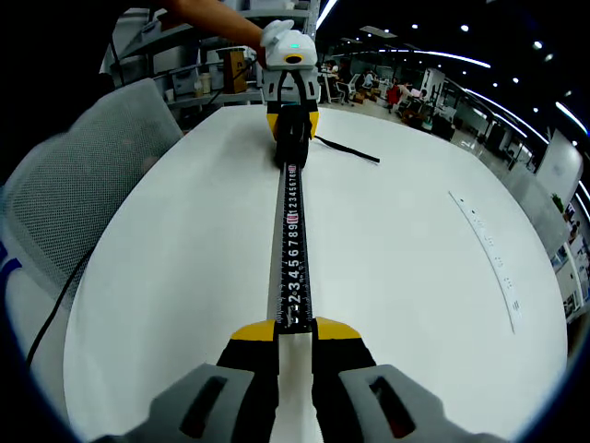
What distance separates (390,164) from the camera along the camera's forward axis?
32.9 cm

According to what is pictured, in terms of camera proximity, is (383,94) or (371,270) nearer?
(371,270)

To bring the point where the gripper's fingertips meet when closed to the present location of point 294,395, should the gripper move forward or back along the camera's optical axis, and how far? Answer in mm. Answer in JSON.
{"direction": "back", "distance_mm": 26}

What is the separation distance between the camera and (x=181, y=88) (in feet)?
3.265

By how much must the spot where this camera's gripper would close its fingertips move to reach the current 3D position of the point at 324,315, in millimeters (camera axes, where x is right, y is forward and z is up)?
(17, 19, -8)

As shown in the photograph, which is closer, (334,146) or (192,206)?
(192,206)

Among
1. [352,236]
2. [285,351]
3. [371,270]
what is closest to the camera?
[285,351]

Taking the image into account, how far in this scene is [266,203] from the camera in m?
0.225

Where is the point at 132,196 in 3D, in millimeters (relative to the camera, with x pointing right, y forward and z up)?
(-257, 219, 49)

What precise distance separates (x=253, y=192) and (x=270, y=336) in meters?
0.187

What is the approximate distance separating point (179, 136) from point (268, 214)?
0.361 metres

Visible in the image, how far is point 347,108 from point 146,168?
4267mm

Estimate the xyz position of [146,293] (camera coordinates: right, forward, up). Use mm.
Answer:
(-142, 134, -62)

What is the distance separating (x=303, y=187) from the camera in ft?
0.823

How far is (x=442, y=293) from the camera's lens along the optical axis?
160mm

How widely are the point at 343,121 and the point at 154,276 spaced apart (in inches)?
21.88

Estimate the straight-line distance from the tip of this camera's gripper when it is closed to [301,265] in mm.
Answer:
43

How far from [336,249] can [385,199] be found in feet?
0.401

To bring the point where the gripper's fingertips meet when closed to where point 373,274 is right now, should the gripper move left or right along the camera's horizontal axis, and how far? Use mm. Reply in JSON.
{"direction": "right", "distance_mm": 68}

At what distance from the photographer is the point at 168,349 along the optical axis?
0.107 m

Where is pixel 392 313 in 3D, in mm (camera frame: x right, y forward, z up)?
(84, 147, -76)

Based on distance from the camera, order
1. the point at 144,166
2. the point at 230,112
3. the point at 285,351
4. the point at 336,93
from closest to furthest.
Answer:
the point at 285,351 → the point at 144,166 → the point at 230,112 → the point at 336,93

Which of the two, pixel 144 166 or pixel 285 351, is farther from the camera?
pixel 144 166

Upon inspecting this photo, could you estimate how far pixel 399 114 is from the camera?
3858 millimetres

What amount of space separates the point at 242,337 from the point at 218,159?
0.289 meters

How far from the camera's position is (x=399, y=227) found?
218 mm

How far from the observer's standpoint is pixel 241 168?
274mm
